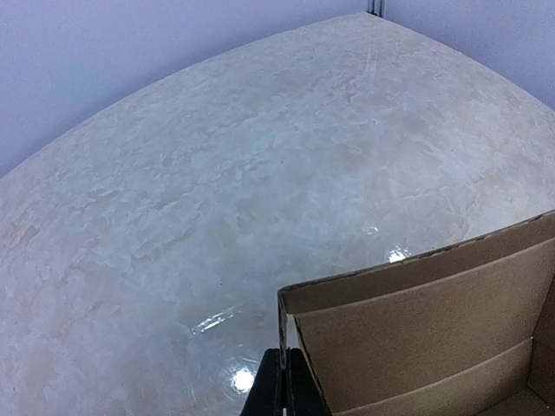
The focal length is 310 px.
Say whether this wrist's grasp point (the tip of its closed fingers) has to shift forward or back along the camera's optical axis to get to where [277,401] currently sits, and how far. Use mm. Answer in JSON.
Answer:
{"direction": "back", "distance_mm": 29}

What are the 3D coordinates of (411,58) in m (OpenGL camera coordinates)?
(0.230, 0.260, -0.453)

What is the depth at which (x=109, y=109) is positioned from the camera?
0.439 meters

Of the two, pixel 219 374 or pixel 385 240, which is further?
pixel 385 240

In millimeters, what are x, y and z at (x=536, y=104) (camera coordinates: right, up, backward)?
(439, 177, -370)

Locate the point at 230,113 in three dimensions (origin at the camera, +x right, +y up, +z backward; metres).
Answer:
(-0.063, 0.125, -0.386)

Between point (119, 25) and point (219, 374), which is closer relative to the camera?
point (219, 374)

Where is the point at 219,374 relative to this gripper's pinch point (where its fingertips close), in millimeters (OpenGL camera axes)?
(-45, -72, -107)

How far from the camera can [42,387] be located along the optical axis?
0.619ft

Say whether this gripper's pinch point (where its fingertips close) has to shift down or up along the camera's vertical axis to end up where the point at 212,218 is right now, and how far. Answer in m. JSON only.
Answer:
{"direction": "up", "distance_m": 0.041}

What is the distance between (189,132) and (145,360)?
0.894 ft

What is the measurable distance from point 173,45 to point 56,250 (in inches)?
15.15

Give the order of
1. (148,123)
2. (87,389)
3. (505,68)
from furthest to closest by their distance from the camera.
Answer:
1. (505,68)
2. (148,123)
3. (87,389)

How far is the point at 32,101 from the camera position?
0.360m

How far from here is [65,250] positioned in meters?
0.278

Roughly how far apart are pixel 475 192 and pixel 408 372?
8.28 inches

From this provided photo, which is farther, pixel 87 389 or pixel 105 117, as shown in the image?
pixel 105 117

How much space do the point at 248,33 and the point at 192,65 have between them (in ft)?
0.440

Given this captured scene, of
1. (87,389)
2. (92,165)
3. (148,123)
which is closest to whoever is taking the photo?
(87,389)

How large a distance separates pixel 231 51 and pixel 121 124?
244 millimetres

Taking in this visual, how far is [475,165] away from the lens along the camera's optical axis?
298mm

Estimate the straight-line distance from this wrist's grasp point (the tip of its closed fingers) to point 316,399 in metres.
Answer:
0.032

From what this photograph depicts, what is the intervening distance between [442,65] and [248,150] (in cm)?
38.0

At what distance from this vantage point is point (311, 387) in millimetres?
69

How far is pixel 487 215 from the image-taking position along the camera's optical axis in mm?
259

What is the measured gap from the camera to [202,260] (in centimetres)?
26.1

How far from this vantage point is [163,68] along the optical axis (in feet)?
1.578
